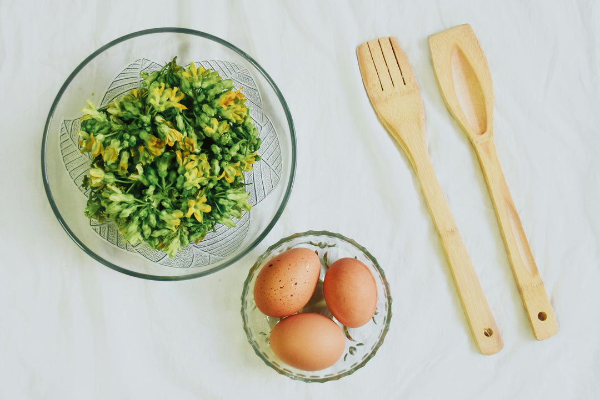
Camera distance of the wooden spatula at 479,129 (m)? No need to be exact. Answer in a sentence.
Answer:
It's 0.63 m away.
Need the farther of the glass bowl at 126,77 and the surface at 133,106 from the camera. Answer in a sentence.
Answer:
The glass bowl at 126,77, it's more distant.
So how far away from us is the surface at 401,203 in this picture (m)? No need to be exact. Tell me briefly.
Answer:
Approximately 0.63 m.
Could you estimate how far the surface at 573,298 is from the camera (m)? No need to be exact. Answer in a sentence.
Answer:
The camera is 0.63 m from the surface at 573,298.
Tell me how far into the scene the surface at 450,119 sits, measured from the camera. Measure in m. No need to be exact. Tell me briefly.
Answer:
Roughly 0.64 m from the viewpoint.
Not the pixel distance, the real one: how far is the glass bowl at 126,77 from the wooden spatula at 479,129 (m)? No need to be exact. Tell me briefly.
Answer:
~0.33 m
